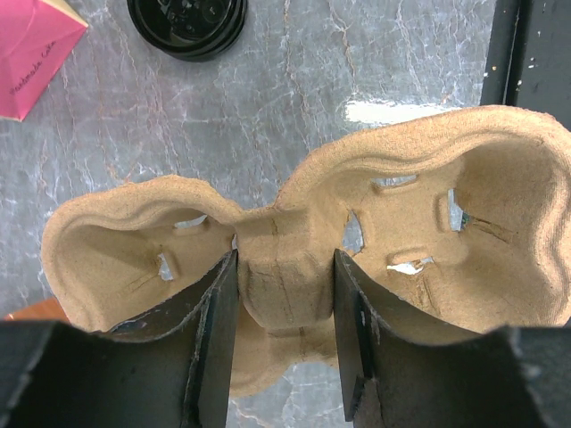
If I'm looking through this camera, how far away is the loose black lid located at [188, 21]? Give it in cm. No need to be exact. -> 28 cm
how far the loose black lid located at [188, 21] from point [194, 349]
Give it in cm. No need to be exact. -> 28 cm
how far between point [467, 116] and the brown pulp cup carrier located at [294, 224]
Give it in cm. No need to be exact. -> 7 cm
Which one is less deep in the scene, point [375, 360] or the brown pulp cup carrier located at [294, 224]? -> Point [375, 360]
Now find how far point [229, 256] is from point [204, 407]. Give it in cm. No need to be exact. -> 6 cm
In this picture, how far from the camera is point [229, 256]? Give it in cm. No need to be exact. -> 13 cm
